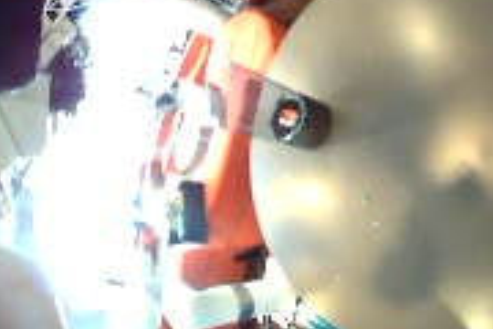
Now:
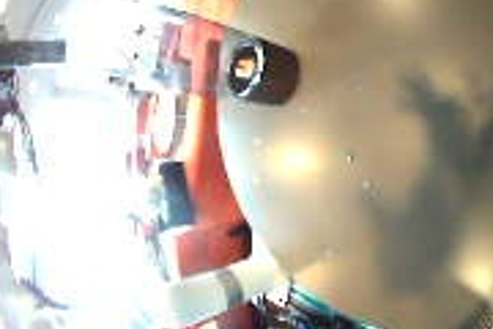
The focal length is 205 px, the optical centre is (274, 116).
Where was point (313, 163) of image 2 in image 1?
[335, 203]
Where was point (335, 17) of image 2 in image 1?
[368, 81]
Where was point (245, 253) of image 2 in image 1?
[246, 280]
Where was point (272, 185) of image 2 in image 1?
[296, 219]
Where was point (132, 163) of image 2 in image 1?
[146, 173]
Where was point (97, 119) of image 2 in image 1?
[120, 125]
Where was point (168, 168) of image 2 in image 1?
[190, 188]
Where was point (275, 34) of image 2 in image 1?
[312, 88]
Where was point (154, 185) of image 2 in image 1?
[171, 200]
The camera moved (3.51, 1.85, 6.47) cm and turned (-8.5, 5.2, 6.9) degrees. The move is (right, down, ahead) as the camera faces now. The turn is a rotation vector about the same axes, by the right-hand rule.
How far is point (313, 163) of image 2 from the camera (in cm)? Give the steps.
Match in image 1: (335, 203)
Lens distortion: too large to triangulate
Depth by eye ≈ 32.5 cm
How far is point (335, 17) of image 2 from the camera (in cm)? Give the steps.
Match in image 1: (368, 81)
Lens distortion: too large to triangulate
Depth by eye ≈ 31.3 cm
